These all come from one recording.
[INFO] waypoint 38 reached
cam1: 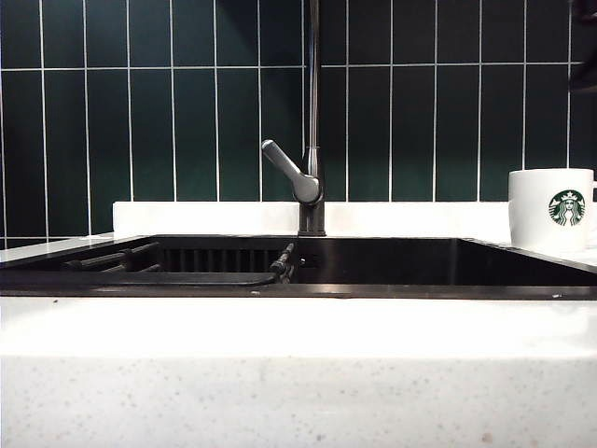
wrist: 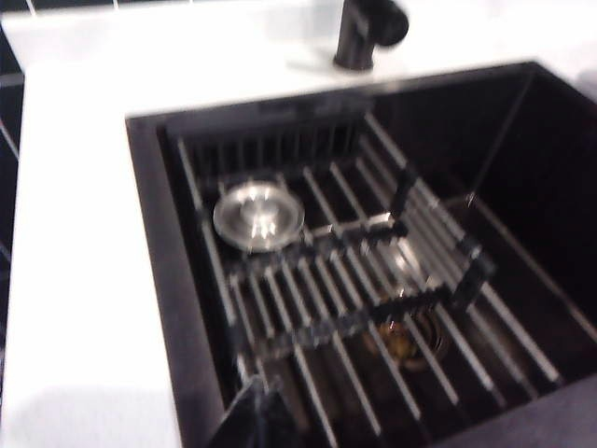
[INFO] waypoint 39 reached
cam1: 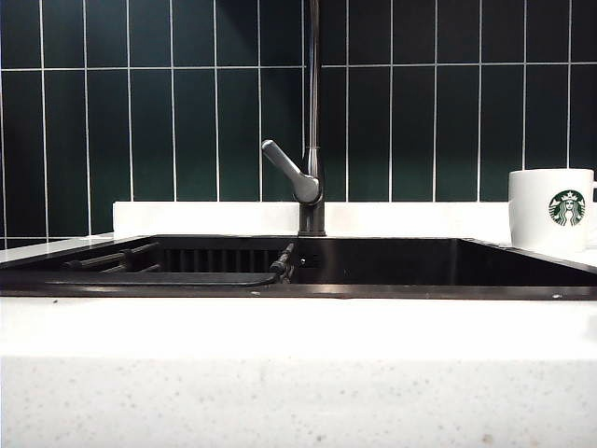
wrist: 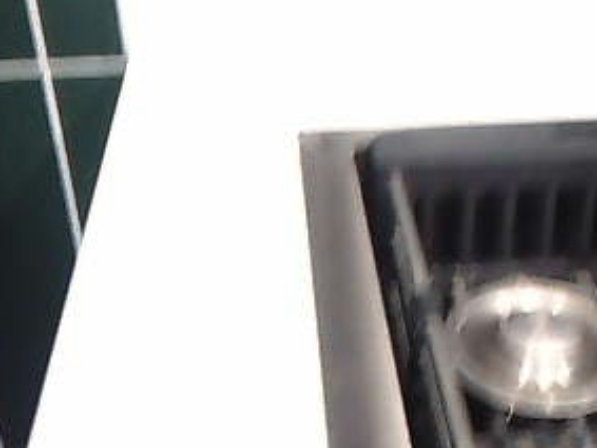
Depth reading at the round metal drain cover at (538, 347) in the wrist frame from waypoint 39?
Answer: Maybe 40.0 cm.
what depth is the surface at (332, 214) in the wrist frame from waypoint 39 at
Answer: I'd say 39.6 cm.
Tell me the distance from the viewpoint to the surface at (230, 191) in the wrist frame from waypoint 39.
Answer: The depth is 42.1 cm.
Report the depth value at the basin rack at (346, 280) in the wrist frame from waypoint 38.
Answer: 37.6 cm.
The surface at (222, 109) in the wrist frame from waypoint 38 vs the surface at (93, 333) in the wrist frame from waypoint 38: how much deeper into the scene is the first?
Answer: Depth difference is 16.7 cm.
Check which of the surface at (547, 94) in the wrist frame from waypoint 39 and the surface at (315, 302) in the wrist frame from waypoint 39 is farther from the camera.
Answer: The surface at (547, 94) in the wrist frame from waypoint 39 sits farther back.
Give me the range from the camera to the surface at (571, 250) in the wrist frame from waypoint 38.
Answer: The surface at (571, 250) in the wrist frame from waypoint 38 sits about 51.9 cm away.
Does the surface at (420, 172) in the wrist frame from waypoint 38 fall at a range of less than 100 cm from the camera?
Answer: yes
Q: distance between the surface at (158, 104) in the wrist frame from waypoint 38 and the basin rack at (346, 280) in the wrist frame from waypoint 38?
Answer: roughly 25.4 cm
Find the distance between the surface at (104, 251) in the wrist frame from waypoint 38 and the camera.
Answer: I'd say 29.3 cm.
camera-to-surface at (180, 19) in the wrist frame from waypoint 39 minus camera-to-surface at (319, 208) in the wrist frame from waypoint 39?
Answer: It's 15.2 cm farther away.
